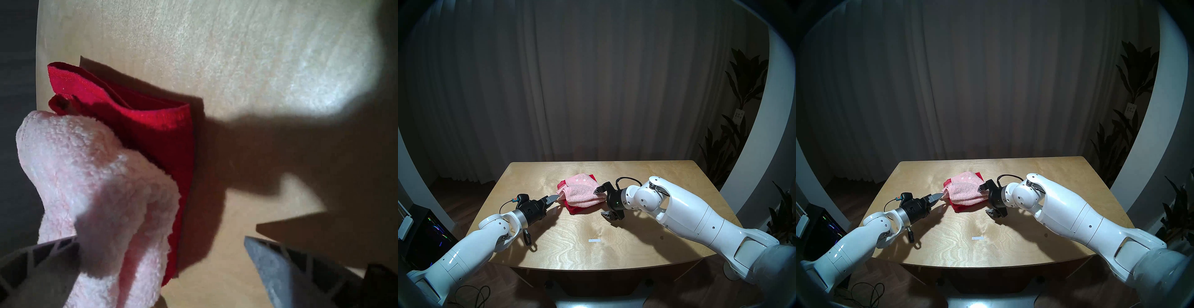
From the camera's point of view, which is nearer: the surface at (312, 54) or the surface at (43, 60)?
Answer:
surface at (312, 54)
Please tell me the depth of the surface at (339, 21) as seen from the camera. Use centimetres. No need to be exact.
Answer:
8
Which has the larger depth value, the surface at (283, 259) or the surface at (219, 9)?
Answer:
surface at (219, 9)
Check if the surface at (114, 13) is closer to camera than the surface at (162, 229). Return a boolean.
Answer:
False
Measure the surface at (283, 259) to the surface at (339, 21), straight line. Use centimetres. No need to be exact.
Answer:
9
